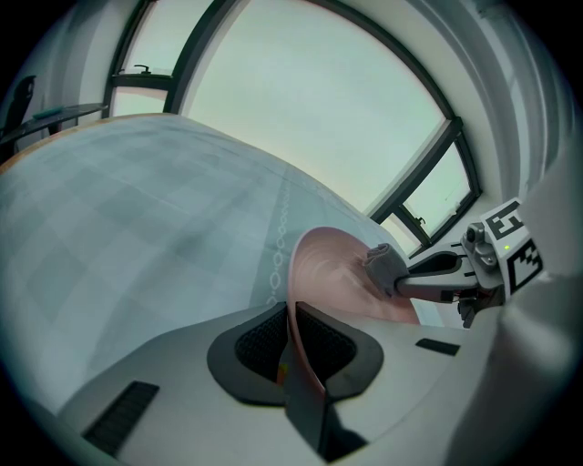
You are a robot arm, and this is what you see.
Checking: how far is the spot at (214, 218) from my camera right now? It's about 14.6 cm away.
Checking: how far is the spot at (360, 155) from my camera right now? It's about 78.0 cm away.
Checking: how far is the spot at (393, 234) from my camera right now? It's about 111.5 cm away.
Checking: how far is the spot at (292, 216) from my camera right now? It's about 24.5 cm away.
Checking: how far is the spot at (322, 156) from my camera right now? It's about 80.3 cm away.
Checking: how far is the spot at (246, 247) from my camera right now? It's about 14.5 cm away.
